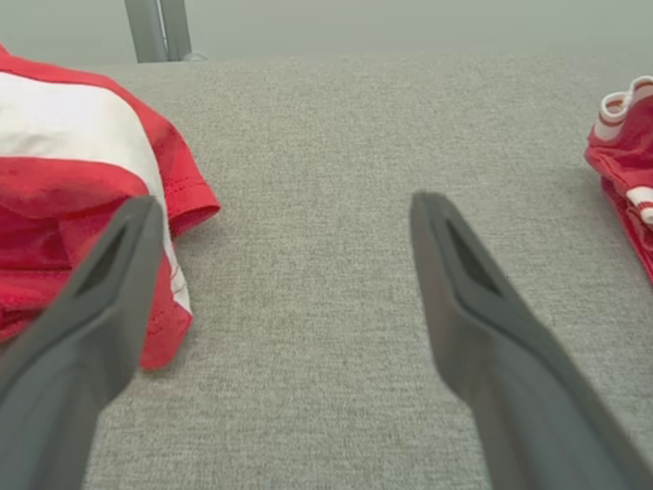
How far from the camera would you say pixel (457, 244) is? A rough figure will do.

10 cm

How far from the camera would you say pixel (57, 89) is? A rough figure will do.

21 cm

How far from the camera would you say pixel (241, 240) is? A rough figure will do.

27 cm

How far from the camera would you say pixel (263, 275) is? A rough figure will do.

26 cm

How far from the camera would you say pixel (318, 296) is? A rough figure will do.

25 cm

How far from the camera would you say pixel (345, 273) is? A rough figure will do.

26 cm

